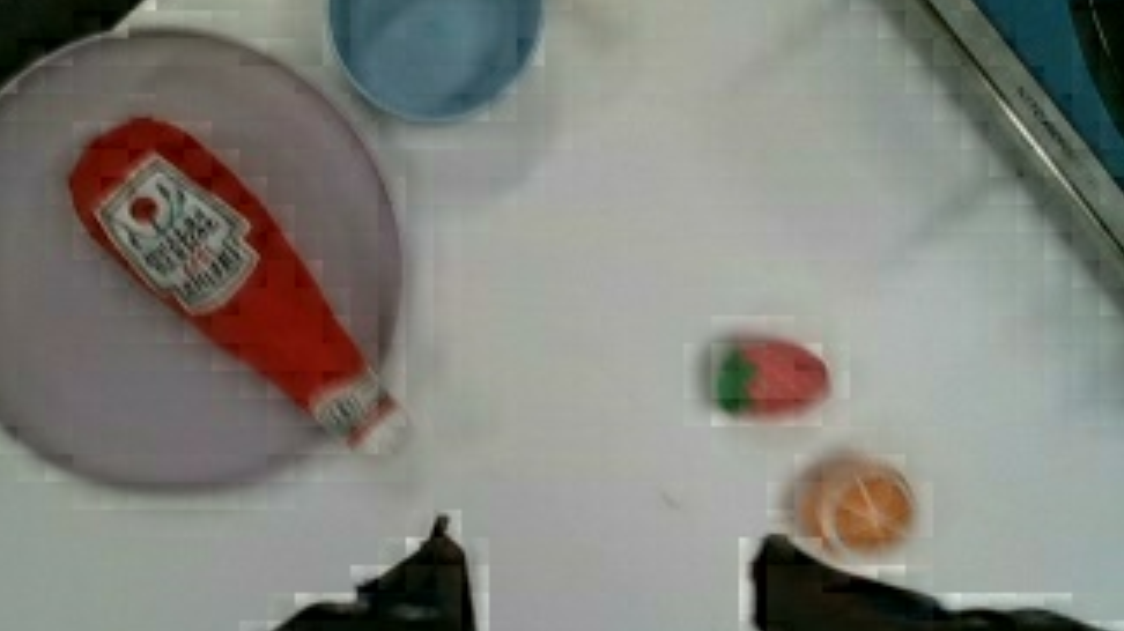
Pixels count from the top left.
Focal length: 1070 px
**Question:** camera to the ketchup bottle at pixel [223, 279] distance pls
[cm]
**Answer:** About 52.4 cm from the camera.

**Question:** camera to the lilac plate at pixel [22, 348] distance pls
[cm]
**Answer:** About 55.5 cm from the camera.

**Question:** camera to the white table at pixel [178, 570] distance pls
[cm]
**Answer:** About 57.9 cm from the camera.

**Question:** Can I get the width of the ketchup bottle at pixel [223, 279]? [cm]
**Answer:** I'd say 6.0 cm.

